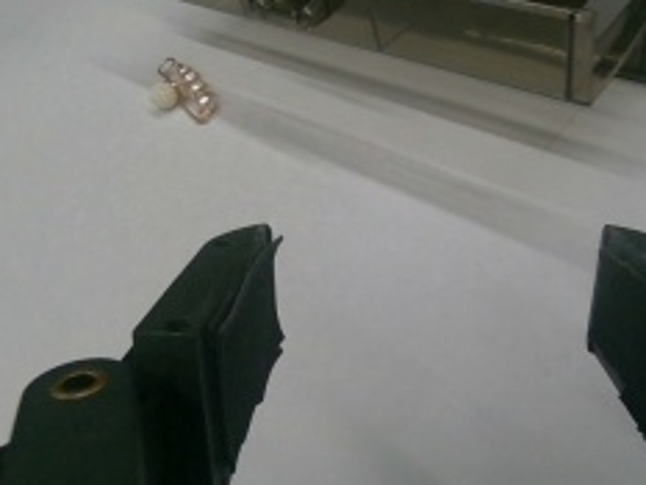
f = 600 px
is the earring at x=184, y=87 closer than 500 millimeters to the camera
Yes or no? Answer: Yes.
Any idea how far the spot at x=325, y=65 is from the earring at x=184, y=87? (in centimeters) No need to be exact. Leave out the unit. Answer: 6
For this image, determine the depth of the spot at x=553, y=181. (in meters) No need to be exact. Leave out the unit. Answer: 0.20
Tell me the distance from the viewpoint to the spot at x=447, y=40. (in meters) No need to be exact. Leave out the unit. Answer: 0.19
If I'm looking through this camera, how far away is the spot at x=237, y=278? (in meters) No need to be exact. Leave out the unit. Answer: 0.08
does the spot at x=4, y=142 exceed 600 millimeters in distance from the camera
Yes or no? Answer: No.
